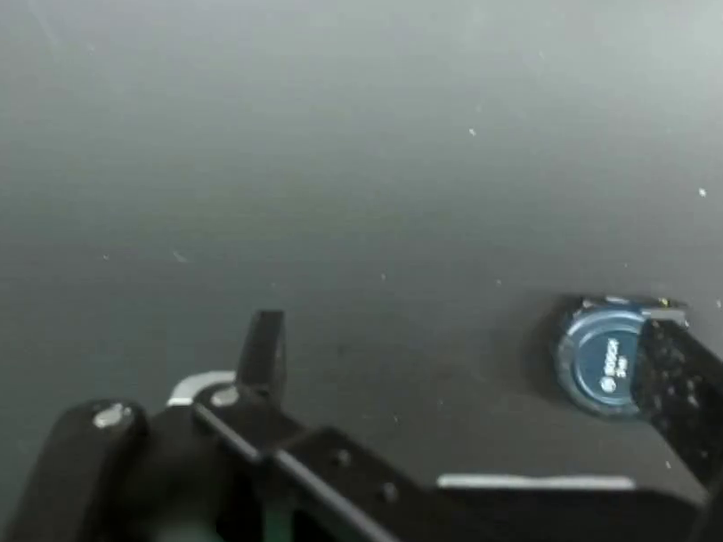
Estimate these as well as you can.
1. For this image, determine the depth of the spot at pixel (458, 346).
A) 381 mm
B) 763 mm
A)
2. The spot at pixel (149, 131) is how far from the camera?
A) 1499 mm
B) 773 mm
C) 398 mm
C)
3. In the actual world, the spot at pixel (149, 131) is how far from the spot at pixel (469, 452)?
A) 167 mm
B) 275 mm
C) 455 mm
D) 752 mm
B)
4. How far is the spot at pixel (393, 267) away from the spot at pixel (458, 346)?
A) 59 mm
B) 35 mm
C) 101 mm
D) 21 mm
A)
5. closer to camera: the spot at pixel (393, 267) or the spot at pixel (564, 496)?
A) the spot at pixel (564, 496)
B) the spot at pixel (393, 267)
A)
